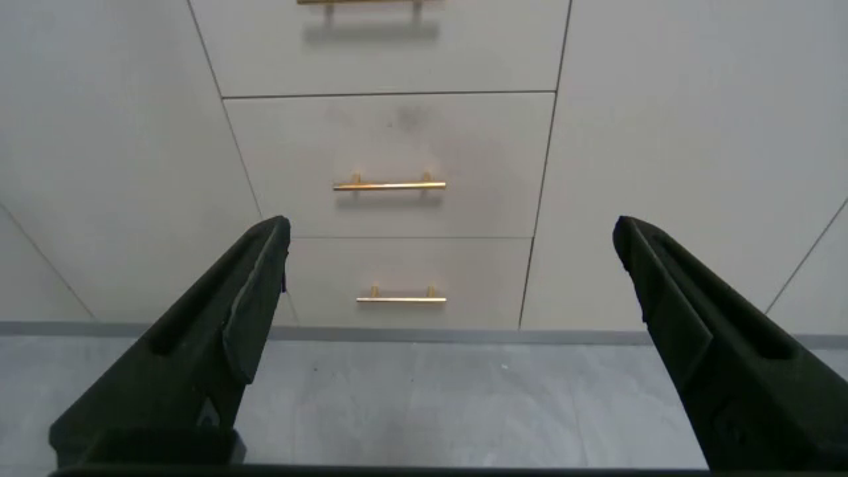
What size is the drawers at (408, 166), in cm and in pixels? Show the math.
Physical span ~ 39.5 cm
Edge pixels: (249, 166), (541, 166)
Apparent span = 541 - 249 = 292 px
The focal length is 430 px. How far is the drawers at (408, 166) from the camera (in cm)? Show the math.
Distance from the camera = focal length * physical span / apparent span = 430 * 39.5 / 292 = 58.2 cm
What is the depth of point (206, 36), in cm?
47.8
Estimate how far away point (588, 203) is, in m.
0.616
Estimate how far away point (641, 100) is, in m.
0.513
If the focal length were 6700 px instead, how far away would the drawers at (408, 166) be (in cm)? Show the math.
Distance from the camera = focal length * physical span / apparent span = 6700 * 39.5 / 292 = 906.3 cm
